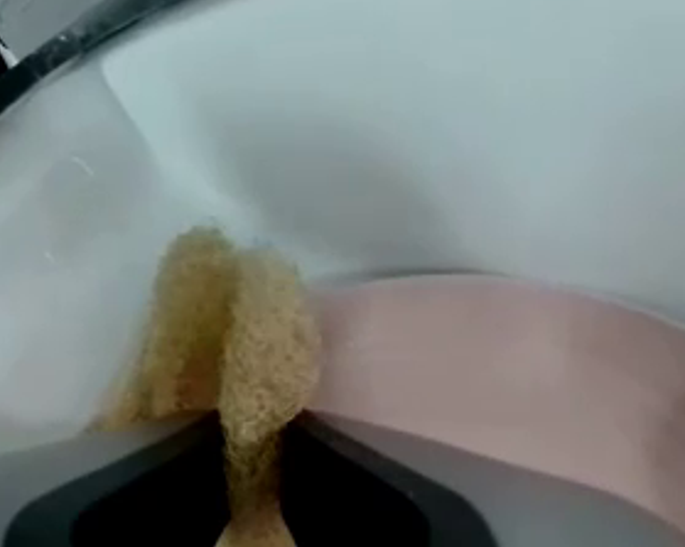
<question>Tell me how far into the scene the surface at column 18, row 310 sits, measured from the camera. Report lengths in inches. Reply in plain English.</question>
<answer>Judging by eye, the surface at column 18, row 310 is 4.9 inches from the camera.</answer>
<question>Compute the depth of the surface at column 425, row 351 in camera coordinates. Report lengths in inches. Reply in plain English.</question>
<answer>Looking through the camera, the surface at column 425, row 351 is about 5.4 inches away.</answer>
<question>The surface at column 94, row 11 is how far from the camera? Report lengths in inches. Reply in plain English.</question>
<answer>The camera is separated from the surface at column 94, row 11 by 4.3 inches.</answer>
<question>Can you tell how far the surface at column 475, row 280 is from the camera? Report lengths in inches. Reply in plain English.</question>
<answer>The distance from the camera to the surface at column 475, row 280 is 5.5 inches.</answer>
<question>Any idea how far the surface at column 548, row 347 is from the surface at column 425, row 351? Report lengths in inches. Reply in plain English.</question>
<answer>As the crow flies, the surface at column 548, row 347 to the surface at column 425, row 351 is 1.7 inches.</answer>
